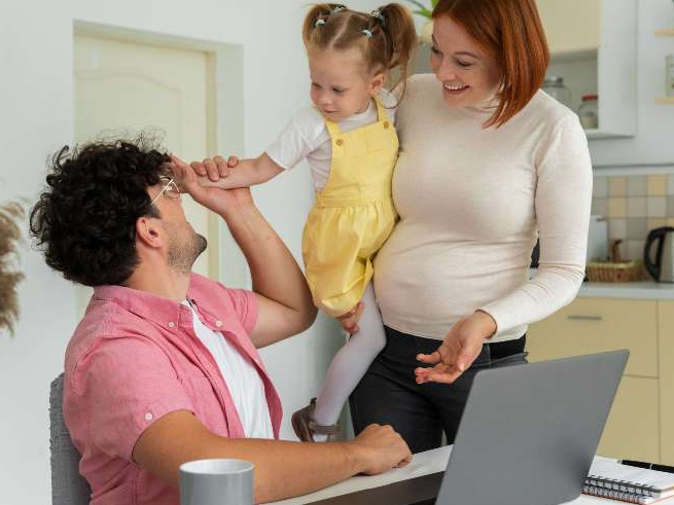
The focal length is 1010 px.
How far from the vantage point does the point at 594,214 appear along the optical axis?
428cm

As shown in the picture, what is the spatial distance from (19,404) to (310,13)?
5.98ft

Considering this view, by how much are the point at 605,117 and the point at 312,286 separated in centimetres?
239

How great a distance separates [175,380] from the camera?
1.41 meters

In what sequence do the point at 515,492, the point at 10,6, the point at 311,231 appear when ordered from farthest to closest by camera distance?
the point at 10,6, the point at 311,231, the point at 515,492

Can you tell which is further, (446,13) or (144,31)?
(144,31)

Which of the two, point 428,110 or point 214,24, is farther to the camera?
point 214,24

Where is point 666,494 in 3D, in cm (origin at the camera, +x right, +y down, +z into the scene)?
(42, 31, 128)

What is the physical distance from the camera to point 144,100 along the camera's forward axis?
3.72 m

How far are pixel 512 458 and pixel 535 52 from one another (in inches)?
30.5

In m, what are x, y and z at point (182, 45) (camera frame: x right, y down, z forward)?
(-0.58, -0.78, 3.81)

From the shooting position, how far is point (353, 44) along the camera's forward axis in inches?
77.0

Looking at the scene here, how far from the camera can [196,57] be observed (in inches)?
155

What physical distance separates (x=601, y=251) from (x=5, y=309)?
2451mm

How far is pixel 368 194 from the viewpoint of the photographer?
6.23 ft

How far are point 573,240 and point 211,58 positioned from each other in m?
2.57

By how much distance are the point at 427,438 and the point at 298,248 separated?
7.80ft

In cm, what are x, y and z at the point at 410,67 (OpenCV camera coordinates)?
(15, -37, 204)

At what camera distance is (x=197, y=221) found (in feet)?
13.0

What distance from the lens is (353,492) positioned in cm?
131

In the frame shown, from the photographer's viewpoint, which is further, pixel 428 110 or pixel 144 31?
pixel 144 31

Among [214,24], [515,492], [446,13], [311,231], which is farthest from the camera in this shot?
[214,24]

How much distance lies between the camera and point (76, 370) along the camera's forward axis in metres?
1.39
